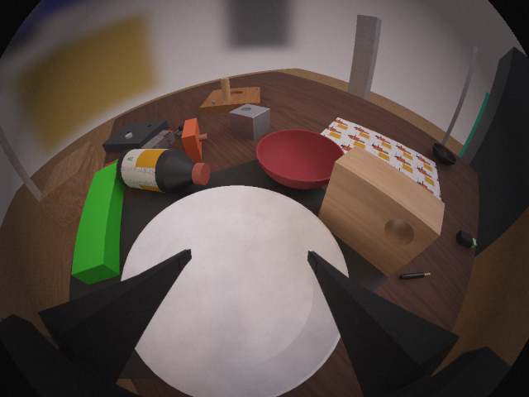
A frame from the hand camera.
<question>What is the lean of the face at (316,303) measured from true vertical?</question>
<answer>62 degrees</answer>
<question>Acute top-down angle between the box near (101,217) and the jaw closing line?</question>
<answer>65 degrees</answer>
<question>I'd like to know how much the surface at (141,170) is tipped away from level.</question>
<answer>51 degrees</answer>
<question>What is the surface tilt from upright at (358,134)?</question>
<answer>90 degrees</answer>
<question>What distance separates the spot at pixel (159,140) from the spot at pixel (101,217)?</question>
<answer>21 centimetres</answer>
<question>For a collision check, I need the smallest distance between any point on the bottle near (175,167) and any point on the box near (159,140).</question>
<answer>3 centimetres</answer>
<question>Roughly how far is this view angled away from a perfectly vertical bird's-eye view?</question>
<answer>41 degrees</answer>
